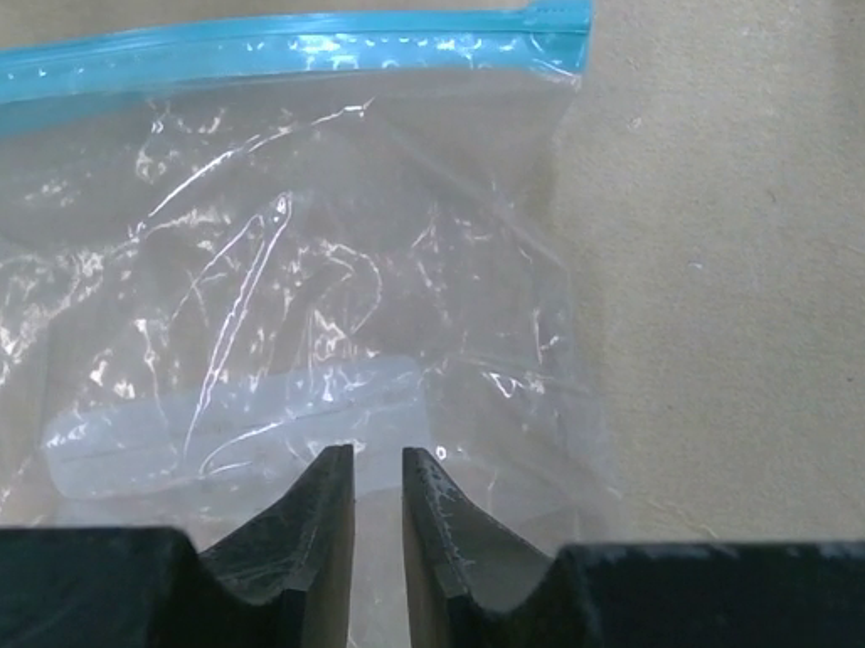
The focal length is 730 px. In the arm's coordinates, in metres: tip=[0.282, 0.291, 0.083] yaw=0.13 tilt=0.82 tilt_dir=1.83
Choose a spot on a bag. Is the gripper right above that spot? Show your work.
Bag: pixel (177, 266)
Going straight down, the gripper lands at: (407, 413)
Error right in the image: about -0.074 m
Error up in the image: about 0.045 m
Image right, in the arm's axes = (cos(yaw), sin(yaw)) = (cos(0.13), sin(0.13)) = (0.992, 0.130)
Image up, in the arm's axes = (-sin(yaw), cos(yaw)) = (-0.130, 0.992)
Move = error right * image right + error up * image up = -0.074 * (0.992, 0.130) + 0.045 * (-0.130, 0.992) = (-0.079, 0.035) m
New position = tip + move = (0.282, 0.291) + (-0.079, 0.035) = (0.203, 0.326) m
Length of the move = sqrt((-0.079)^2 + 0.035^2) = 0.086 m
Lined up (within 0.02 m)? 0.086 >= 0.02, so no
